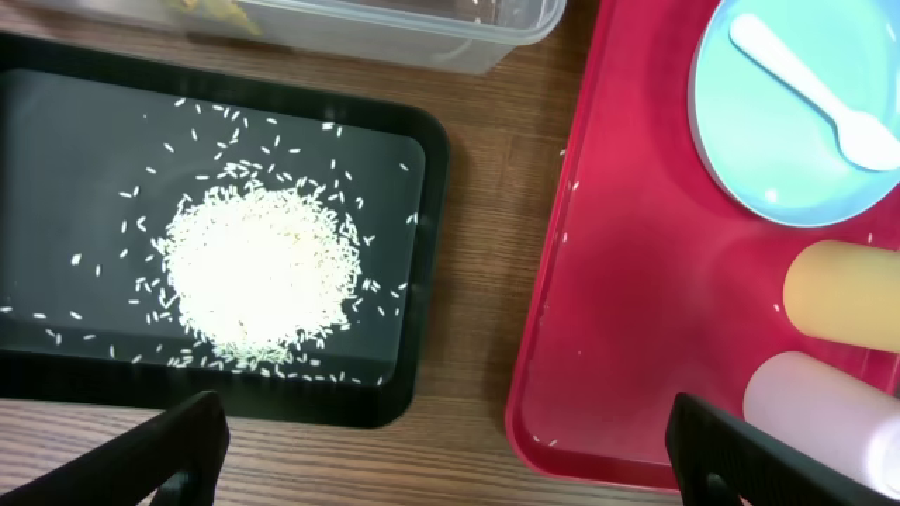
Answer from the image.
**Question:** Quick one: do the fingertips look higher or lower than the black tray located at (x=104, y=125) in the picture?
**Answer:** In the picture, the fingertips appear lower than the black tray located at (x=104, y=125).

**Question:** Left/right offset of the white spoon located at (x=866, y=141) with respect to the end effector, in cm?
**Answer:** Best guess: 29.9 centimeters to the right.

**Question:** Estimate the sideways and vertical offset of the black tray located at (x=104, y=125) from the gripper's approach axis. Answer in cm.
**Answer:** The gripper should go 20.1 centimeters to the left and 2.4 centimeters up.

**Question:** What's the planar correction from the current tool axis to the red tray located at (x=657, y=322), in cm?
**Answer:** To center the red tray located at (x=657, y=322) on the tool axis, the gripper moves 14.9 centimeters to the right and 11.6 centimeters down.

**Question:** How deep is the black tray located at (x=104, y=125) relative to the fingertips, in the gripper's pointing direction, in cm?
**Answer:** I'd say 19.8 centimeters.

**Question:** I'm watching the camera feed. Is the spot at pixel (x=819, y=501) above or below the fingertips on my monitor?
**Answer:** In the photo, the spot at pixel (x=819, y=501) is below the fingertips.

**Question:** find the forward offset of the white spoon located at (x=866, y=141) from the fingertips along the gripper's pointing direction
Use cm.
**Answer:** Approximately 25.8 centimeters.

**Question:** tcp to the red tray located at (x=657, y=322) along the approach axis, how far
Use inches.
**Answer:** 8.0 inches in the pointing direction.

